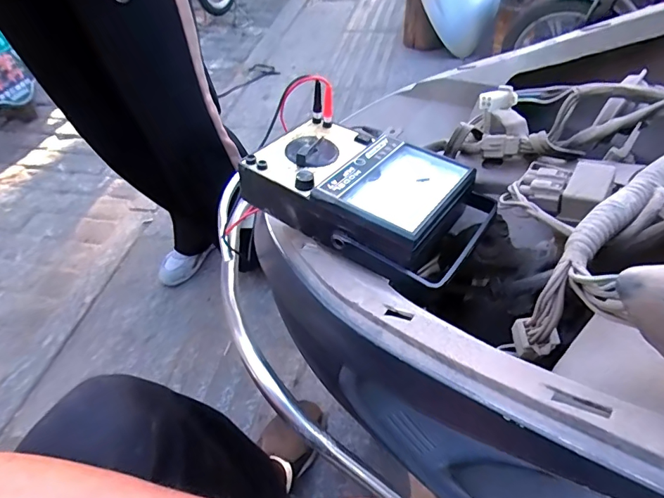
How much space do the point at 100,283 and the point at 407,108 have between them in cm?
105.2

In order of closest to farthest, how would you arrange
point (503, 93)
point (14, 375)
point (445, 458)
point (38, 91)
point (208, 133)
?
point (503, 93), point (445, 458), point (208, 133), point (14, 375), point (38, 91)

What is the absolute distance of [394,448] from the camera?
43.4 cm

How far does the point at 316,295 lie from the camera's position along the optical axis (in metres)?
0.344

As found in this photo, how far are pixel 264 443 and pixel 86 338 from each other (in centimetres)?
61.8

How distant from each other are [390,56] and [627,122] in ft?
6.861

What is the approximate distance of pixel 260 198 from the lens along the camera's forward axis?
36.7cm

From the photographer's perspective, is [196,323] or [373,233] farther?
[196,323]

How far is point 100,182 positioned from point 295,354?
99.6 cm

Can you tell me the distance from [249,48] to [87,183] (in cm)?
130.9

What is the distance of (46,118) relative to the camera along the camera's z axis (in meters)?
1.892

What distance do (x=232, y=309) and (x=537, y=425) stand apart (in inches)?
13.27

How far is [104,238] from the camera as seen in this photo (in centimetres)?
141.1

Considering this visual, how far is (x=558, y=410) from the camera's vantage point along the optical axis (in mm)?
190

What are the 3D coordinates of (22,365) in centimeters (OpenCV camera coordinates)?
(-75.9, 28.5, 109.7)

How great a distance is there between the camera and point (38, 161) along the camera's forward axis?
1.738 meters

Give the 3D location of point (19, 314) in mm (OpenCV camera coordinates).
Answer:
(-837, 176, 1199)

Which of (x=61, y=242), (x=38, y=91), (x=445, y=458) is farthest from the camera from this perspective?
(x=38, y=91)

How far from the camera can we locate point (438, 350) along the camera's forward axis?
9.53 inches

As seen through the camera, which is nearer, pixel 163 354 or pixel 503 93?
pixel 503 93

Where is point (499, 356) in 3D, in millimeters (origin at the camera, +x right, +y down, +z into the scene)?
(82, 53, 220)

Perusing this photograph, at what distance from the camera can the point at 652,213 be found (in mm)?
235

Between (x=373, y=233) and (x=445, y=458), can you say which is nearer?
(x=373, y=233)
